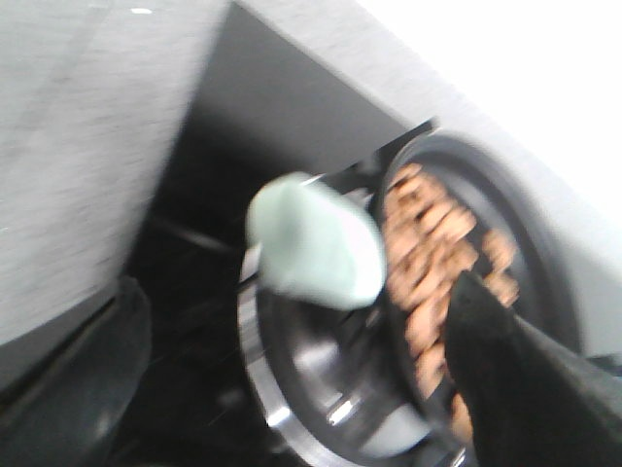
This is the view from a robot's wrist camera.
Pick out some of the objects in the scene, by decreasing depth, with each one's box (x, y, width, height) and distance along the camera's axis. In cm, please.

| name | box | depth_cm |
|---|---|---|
| brown food piece | [482, 229, 34, 42] | 30.6 |
| brown food piece | [484, 271, 35, 36] | 29.5 |
| black frying pan | [370, 134, 210, 314] | 29.2 |
| brown food piece | [446, 238, 33, 42] | 28.2 |
| brown food piece | [417, 172, 30, 34] | 27.3 |
| brown food piece | [420, 198, 35, 36] | 26.2 |
| brown food piece | [390, 163, 32, 26] | 25.9 |
| brown food piece | [393, 173, 33, 26] | 25.3 |
| brown food piece | [405, 238, 29, 34] | 24.2 |
| brown food piece | [384, 190, 16, 29] | 23.9 |
| brown food piece | [386, 225, 35, 40] | 23.8 |
| brown food piece | [402, 257, 25, 34] | 23.7 |
| brown food piece | [416, 342, 29, 57] | 21.9 |
| brown food piece | [451, 394, 21, 49] | 21.1 |

